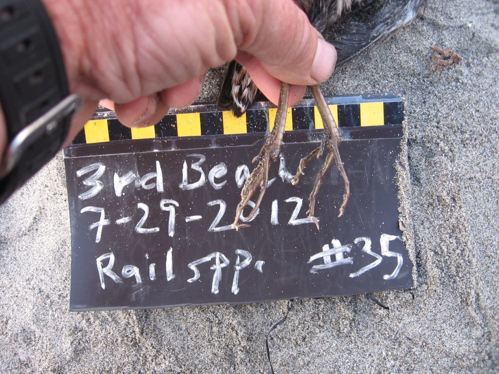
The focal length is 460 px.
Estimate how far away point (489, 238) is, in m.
0.20
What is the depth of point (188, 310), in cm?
20.2
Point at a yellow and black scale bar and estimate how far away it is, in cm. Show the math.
Location: (247, 121)
Endpoints: (75, 139), (402, 111)
Span in pixels = sqrt((402 - 75)**2 + (139 - 111)**2) = 328 px
True span ~ 14.3 cm
Depth = focal length * true span / span in pixels = 460 * 14.3 / 328 = 20.1 cm
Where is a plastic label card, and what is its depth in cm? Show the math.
Location: (199, 196)
Endpoints: (71, 221), (395, 196)
Span in pixels = sqrt((395 - 71)**2 + (221 - 196)**2) = 325 px
True span ~ 14.1 cm
Depth = focal length * true span / span in pixels = 460 * 14.1 / 325 = 20.0 cm
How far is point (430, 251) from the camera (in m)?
0.20
